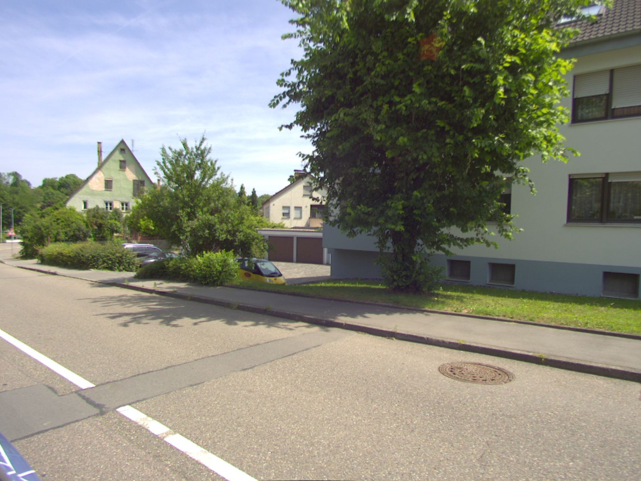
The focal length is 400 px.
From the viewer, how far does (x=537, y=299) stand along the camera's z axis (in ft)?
25.1

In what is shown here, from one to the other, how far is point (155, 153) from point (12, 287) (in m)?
5.77

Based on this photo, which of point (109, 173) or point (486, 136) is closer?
point (486, 136)

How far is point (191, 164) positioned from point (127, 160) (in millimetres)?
36605

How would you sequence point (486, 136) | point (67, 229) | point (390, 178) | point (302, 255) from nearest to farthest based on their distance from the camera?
point (486, 136) < point (390, 178) < point (302, 255) < point (67, 229)

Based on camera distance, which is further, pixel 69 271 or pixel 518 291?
pixel 69 271

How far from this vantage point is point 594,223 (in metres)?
10.8

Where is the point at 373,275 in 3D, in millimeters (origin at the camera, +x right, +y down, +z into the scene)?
(1735, 1132, 13281)

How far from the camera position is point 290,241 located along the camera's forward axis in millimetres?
32049

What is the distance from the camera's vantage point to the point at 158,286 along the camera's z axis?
37.4 feet

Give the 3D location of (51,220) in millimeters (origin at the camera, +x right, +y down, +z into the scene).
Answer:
(-22763, -1624, 33263)

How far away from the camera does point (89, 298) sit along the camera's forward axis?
9.11 meters

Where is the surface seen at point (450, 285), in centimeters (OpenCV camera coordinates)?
(325, 110, 1011)

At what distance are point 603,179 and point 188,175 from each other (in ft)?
41.4

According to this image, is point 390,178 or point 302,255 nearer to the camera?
point 390,178

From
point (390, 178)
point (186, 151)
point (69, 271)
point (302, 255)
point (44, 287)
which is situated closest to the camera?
point (390, 178)

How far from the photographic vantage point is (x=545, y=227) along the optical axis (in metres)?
11.5

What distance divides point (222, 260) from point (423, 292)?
6.40m

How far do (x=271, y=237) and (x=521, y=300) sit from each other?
10763mm

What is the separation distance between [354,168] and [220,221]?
20.9 feet

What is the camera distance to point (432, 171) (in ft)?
28.3

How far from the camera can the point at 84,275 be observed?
49.0 ft

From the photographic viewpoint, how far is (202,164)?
14.6 m
